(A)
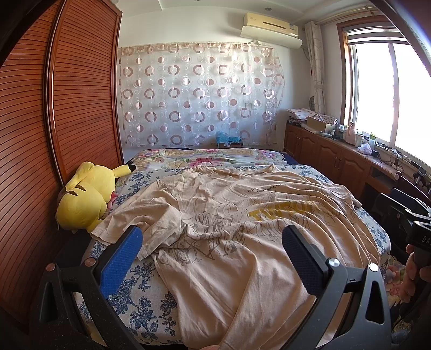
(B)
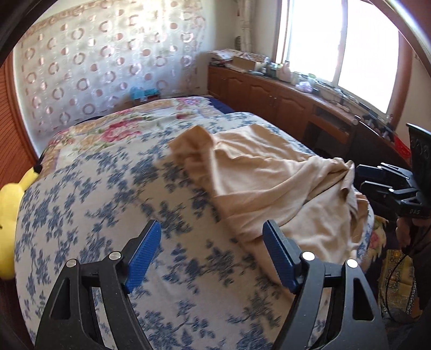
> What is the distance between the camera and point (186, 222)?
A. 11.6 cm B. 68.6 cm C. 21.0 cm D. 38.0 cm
C
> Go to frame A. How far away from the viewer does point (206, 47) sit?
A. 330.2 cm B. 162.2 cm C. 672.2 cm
B
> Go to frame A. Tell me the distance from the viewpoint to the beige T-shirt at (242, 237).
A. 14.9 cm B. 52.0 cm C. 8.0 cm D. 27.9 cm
D
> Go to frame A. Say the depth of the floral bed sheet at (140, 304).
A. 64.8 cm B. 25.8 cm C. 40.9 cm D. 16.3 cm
D
